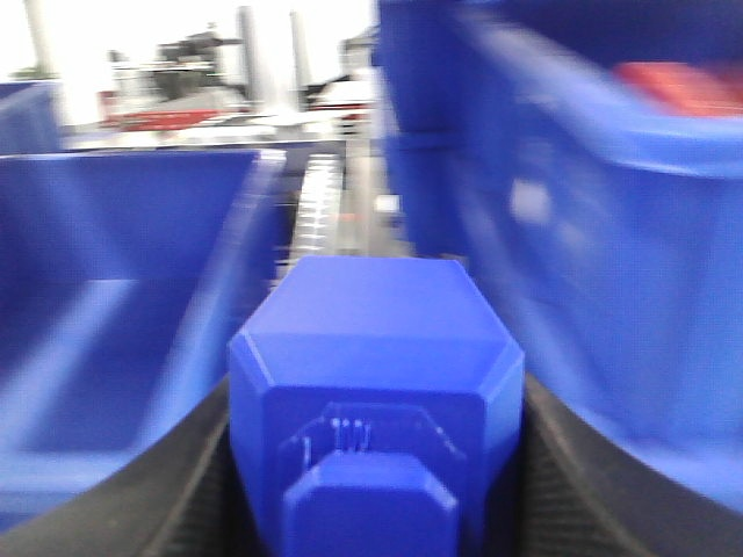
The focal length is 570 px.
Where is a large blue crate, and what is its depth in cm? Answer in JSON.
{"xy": [137, 254], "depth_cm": 71.7}
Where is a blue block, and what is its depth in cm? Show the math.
Pixel: (369, 356)
Opposite edges: (231, 406), (520, 406)
Apparent size = 520 - 231 = 289 px
Physical size: about 4.4 cm
Distance = focal length * physical size / apparent size = 570 * 4.4 / 289 = 8.7 cm
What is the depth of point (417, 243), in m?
0.746
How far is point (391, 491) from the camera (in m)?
0.076
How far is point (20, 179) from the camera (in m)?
0.670
